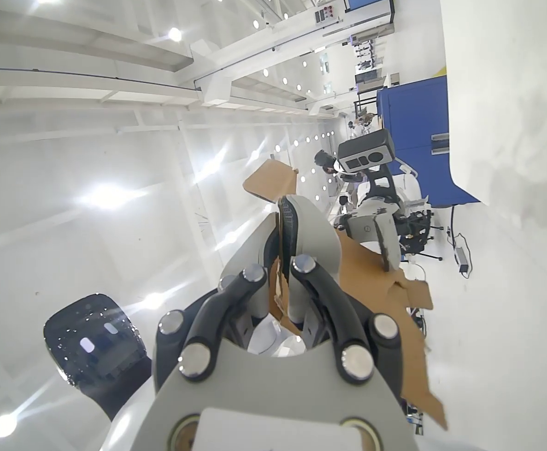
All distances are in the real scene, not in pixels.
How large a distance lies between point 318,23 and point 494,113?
18.768ft

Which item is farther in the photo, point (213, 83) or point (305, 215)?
point (213, 83)

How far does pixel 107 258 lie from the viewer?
3.323m

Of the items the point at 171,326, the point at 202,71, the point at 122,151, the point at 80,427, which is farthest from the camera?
the point at 202,71

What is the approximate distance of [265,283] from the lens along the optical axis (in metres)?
0.088

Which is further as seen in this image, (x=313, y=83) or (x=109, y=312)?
(x=313, y=83)

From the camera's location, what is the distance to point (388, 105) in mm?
1106

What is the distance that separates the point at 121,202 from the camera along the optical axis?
353.3cm

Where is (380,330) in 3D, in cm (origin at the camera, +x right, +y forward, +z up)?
(3.4, 6.9, -3.2)

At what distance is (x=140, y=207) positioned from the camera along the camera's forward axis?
3.754 metres

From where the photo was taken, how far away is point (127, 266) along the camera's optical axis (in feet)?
11.550

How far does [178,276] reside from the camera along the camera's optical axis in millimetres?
4145

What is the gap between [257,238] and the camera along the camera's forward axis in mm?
111

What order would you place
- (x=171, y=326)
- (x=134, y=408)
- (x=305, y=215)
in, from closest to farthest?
(x=171, y=326)
(x=305, y=215)
(x=134, y=408)

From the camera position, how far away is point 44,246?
9.053 feet

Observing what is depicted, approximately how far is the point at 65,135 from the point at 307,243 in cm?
439.3

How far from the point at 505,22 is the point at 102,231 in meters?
4.236

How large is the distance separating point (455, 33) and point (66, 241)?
4.181m

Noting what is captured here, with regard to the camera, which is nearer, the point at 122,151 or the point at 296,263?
the point at 296,263

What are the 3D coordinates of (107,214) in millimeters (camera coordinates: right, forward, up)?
(-2566, 3363, 166)

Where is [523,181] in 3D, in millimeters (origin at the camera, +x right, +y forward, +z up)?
(335, 271, 58)

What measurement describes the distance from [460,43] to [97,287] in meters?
4.253

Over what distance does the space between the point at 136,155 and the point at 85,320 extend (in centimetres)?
411.4
